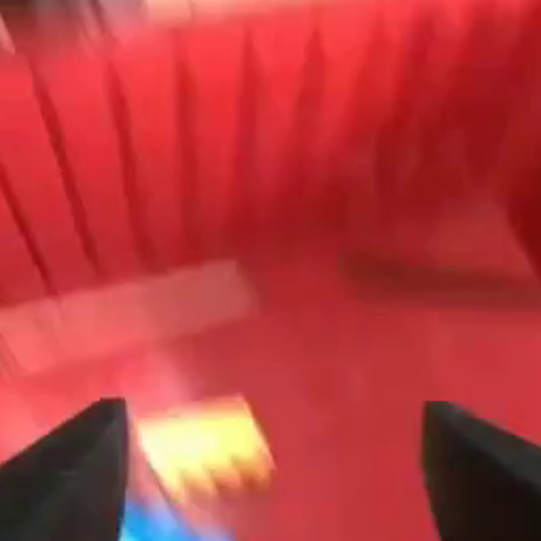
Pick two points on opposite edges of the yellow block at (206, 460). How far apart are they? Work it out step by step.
True size ≈ 5.7 cm
Edge pixels: (194, 401), (214, 494)
Size in the image = sqrt((214 - 194)^2 + (494 - 401)^2) = 95 px
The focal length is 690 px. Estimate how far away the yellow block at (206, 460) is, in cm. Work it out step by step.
Distance = focal length * true size / size in the image = 690 * 5.7 / 95 = 41.4 cm
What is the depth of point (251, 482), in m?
0.403
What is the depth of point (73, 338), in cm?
43.3
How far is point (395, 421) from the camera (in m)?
0.425
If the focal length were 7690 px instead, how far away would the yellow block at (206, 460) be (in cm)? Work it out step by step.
Distance = focal length * true size / size in the image = 7690 * 5.7 / 95 = 461.4 cm
